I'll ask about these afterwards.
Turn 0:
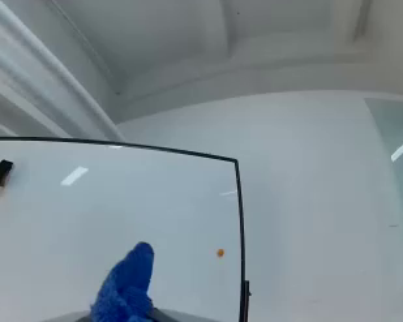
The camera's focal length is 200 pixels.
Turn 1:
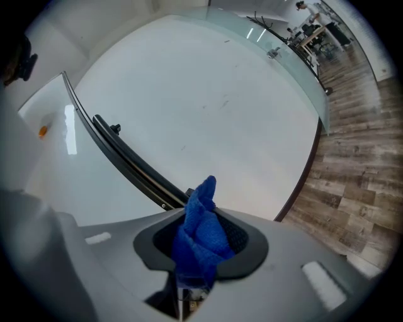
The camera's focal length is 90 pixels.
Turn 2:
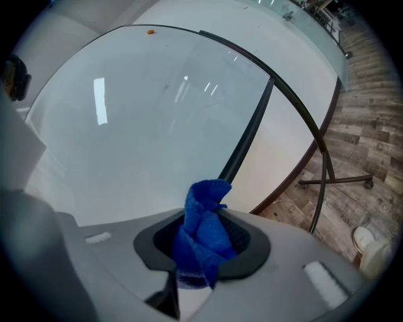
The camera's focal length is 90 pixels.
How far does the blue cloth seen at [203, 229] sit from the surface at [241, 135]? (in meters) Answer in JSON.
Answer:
{"value_m": 0.14}
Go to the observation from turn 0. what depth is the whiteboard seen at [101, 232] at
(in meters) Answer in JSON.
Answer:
{"value_m": 0.65}
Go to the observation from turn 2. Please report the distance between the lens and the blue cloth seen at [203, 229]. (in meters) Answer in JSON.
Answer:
{"value_m": 0.07}
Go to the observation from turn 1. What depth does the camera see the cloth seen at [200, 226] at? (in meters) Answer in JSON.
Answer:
{"value_m": 0.08}
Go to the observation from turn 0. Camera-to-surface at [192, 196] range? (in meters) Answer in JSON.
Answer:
{"value_m": 0.89}
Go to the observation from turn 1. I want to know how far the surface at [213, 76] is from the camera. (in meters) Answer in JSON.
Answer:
{"value_m": 0.50}
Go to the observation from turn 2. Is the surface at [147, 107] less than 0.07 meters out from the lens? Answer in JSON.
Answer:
{"value": false}
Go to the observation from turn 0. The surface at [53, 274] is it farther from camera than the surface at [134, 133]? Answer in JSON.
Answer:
{"value": false}
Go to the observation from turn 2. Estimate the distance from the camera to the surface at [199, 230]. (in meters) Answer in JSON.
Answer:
{"value_m": 0.07}
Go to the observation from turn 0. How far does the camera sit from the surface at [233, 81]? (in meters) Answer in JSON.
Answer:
{"value_m": 2.12}
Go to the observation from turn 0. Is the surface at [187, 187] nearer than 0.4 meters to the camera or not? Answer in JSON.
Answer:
{"value": false}
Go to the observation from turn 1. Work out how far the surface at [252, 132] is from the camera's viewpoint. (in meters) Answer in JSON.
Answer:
{"value_m": 0.55}
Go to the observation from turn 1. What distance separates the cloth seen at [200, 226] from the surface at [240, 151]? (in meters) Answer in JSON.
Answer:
{"value_m": 0.55}
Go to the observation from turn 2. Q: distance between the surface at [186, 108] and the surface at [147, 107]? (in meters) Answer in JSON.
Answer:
{"value_m": 0.06}
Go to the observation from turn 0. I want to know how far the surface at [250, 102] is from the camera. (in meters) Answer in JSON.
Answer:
{"value_m": 1.82}
